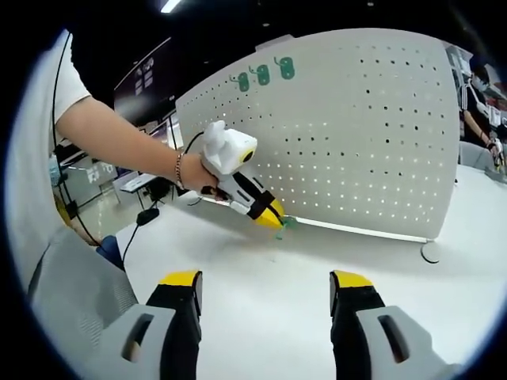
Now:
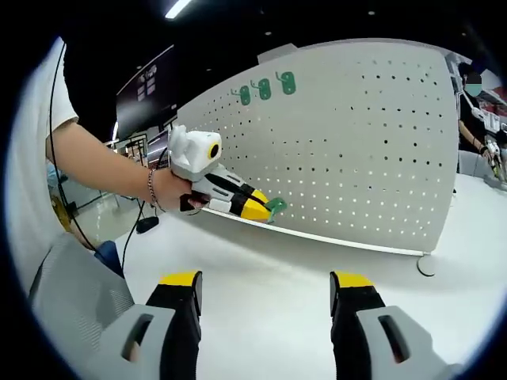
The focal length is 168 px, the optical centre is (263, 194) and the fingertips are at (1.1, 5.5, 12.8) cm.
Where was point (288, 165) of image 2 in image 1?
[289, 150]
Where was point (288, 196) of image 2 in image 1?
[289, 181]
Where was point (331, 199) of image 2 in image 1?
[332, 183]
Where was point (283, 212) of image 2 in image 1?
[285, 198]
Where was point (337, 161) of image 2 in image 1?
[338, 145]
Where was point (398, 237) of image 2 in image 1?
[401, 223]
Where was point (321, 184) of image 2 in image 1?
[322, 168]
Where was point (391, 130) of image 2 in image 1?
[392, 113]
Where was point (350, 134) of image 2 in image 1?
[350, 117]
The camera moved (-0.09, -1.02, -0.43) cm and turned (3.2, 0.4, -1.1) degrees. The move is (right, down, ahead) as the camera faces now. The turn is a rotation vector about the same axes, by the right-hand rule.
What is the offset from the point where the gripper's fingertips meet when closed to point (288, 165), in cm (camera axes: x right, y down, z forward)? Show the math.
Match in image 1: (289, 150)
Lens distortion: small
With the camera's turn undone = (289, 150) rotated by (-3.2, -0.4, 1.1) degrees = (288, 160)
Parallax in y = 160 - 165 = -5 px, too small to triangulate
Depth ≈ 31.8 cm
Right of the camera ≈ 5.0 cm
Down from the camera ≈ -5.6 cm
From the fingertips = (right, down, depth) - fingertips = (5.0, -5.6, 31.8) - (1.1, 5.5, 12.8) = (3.9, -11.1, 19.0) cm
Would closing now pinch that exact spot? no
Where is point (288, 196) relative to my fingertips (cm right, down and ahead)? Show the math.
Match in image 1: (289, 181)
Lens distortion: small
With the camera's turn undone = (289, 181) rotated by (-3.2, -0.4, 1.1) degrees = (288, 191)
Parallax in y = 191 - 196 = -5 px, too small to triangulate
Depth ≈ 34.5 cm
Right of the camera ≈ 5.3 cm
Down from the camera ≈ 0.4 cm
From the fingertips = (right, down, depth) - fingertips = (5.3, 0.4, 34.5) - (1.1, 5.5, 12.8) = (4.2, -5.1, 21.7) cm
Would closing now pinch that exact spot? no
